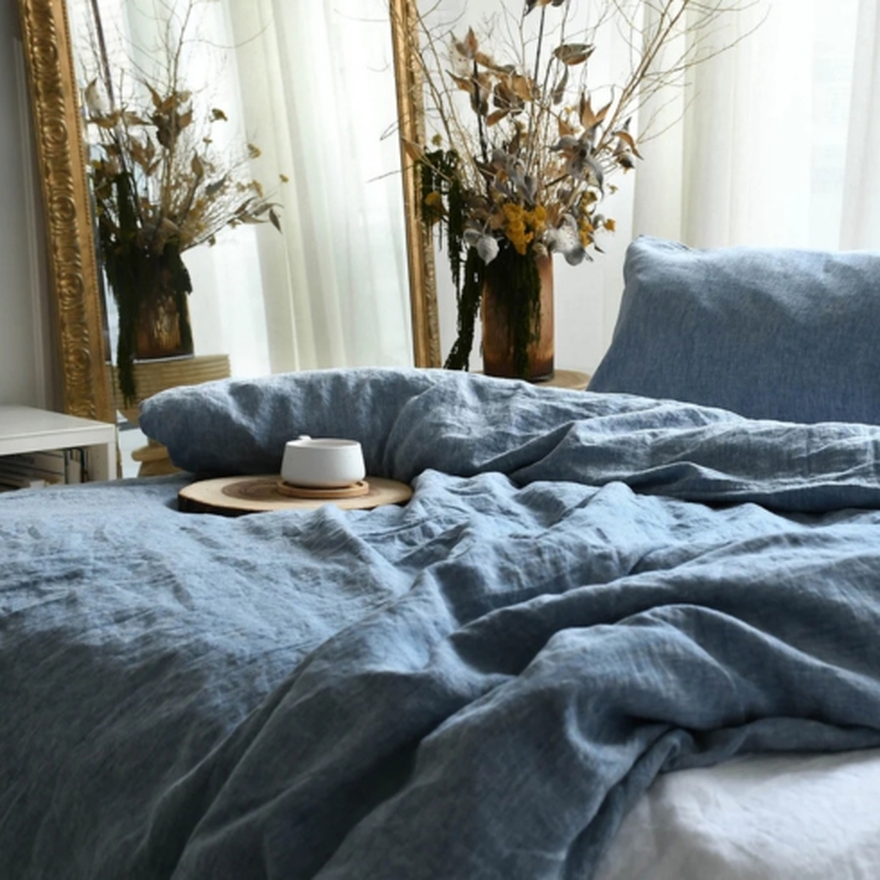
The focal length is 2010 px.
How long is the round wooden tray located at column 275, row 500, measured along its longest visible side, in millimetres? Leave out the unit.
307
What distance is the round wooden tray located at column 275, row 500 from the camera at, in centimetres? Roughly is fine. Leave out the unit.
263
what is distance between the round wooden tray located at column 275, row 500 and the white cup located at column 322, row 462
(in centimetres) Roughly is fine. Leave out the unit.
8
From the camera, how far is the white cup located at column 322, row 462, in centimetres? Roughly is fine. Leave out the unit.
264
